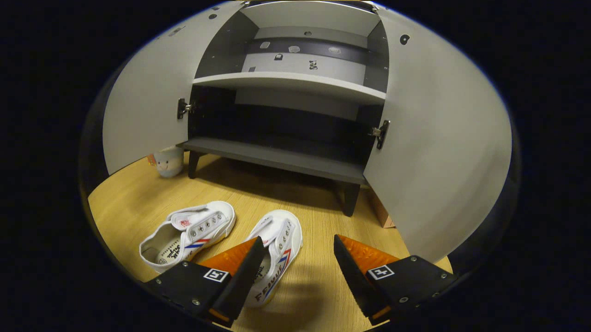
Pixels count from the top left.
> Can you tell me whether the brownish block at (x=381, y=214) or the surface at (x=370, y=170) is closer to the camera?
The surface at (x=370, y=170)
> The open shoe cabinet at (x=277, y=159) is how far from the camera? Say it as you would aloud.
Twenty-nine centimetres
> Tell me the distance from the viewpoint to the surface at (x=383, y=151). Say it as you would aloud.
Twenty-three centimetres
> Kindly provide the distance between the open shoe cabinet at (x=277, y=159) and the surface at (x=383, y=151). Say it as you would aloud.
Twenty centimetres
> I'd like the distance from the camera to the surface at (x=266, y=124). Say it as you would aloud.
Fifty-two centimetres
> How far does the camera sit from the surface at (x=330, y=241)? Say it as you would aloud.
Twenty-six centimetres
